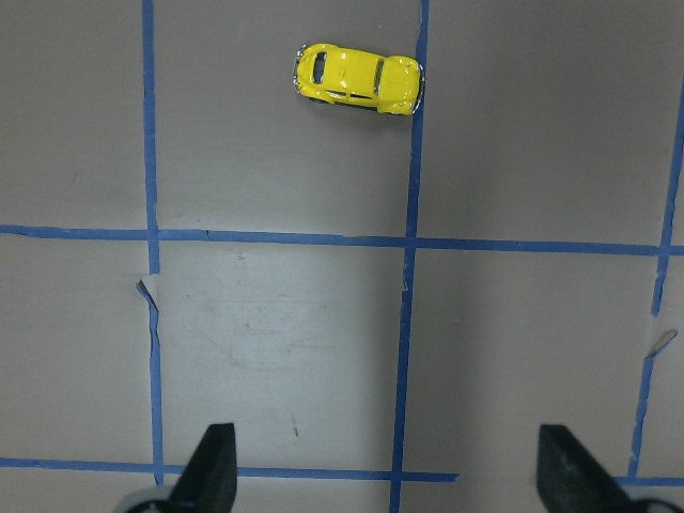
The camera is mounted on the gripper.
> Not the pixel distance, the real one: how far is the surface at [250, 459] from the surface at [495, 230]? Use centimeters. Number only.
33.3
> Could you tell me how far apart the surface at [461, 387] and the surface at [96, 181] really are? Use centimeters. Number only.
40.1
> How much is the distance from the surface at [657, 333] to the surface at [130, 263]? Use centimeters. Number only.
51.5
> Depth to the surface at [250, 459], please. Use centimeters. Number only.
50.4
